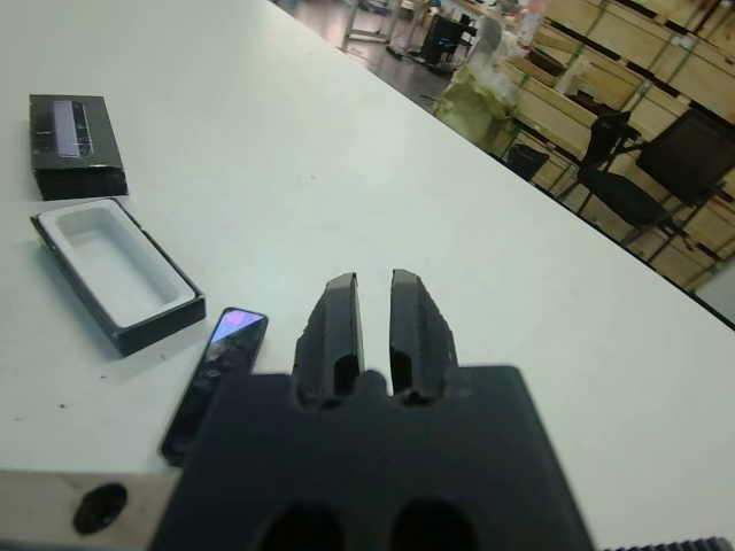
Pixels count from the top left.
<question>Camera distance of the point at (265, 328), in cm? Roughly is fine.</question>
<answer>Around 21 cm</answer>
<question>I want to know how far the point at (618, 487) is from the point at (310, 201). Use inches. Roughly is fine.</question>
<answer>Around 13 in</answer>
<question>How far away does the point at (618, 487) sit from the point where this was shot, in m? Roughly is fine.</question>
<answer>Around 0.23 m</answer>
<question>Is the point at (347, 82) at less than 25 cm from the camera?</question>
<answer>No</answer>
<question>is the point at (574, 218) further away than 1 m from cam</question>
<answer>No</answer>
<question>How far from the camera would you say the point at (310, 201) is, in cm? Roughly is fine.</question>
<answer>Around 33 cm</answer>
